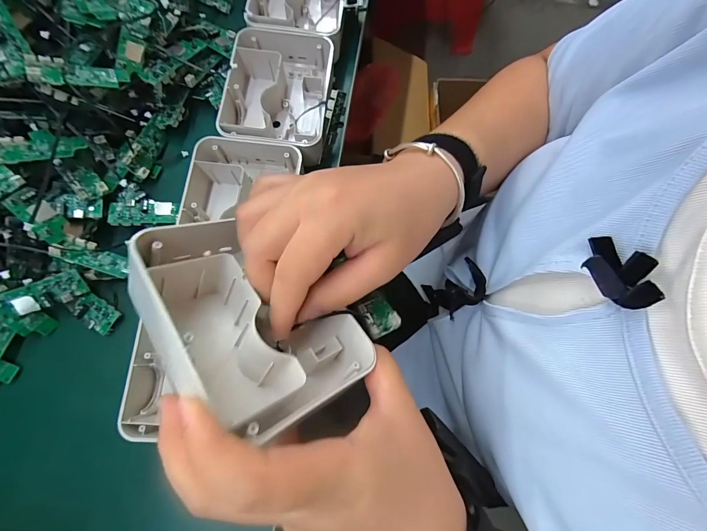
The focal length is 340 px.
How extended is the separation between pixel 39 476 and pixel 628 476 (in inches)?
16.49

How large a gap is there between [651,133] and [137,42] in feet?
1.325

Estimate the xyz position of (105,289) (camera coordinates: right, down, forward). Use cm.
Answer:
(-23.0, 2.2, 31.1)

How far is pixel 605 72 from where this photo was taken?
0.224 metres

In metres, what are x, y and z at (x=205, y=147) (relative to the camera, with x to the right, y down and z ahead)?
(-0.140, -0.111, 0.318)

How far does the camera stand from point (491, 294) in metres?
0.251

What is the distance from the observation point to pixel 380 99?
31.98 inches

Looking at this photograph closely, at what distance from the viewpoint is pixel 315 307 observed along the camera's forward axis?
0.658ft

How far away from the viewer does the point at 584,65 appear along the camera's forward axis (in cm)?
24.4

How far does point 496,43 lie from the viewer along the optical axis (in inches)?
51.93

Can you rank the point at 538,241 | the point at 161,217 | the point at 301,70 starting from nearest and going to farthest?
1. the point at 538,241
2. the point at 161,217
3. the point at 301,70

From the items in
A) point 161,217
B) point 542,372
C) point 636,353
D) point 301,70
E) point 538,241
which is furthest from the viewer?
point 301,70

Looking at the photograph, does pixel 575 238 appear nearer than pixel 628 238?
No

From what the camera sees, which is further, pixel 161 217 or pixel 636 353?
pixel 161 217

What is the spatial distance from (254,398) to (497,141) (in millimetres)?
265

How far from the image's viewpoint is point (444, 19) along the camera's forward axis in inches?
46.76

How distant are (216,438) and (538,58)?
1.266ft

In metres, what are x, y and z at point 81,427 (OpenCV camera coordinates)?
(-0.249, 0.149, 0.309)

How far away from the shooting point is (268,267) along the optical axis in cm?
18.8

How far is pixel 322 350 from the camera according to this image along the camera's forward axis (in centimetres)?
22.2

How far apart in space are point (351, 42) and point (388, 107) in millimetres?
440

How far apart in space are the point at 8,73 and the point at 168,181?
5.37 inches
